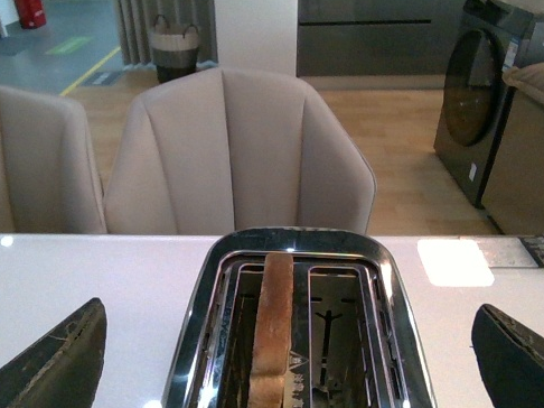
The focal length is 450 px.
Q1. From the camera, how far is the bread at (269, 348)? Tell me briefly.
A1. Close to 23.7 centimeters.

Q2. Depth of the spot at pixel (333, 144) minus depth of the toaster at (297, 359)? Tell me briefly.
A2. About 57.4 centimeters further away.

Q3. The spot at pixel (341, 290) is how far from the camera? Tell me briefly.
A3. Close to 34.7 centimeters.

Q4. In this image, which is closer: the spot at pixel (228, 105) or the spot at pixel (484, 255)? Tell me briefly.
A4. The spot at pixel (484, 255) is the nearer one.

